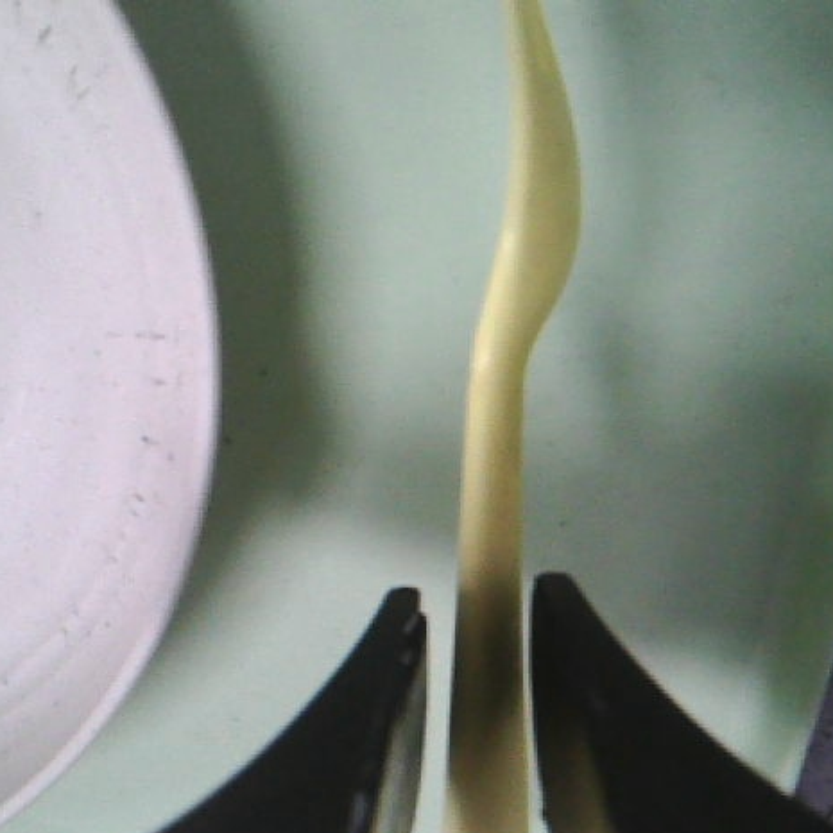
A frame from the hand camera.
Lining up with the speckled off-white plate located at [63, 353] — what's the left/right and up/down move for the gripper? -> left: 7.6 cm and up: 2.5 cm
If we only count the gripper's forward direction, how far is the speckled off-white plate located at [63, 353] from the fingertips? -> 5.1 cm
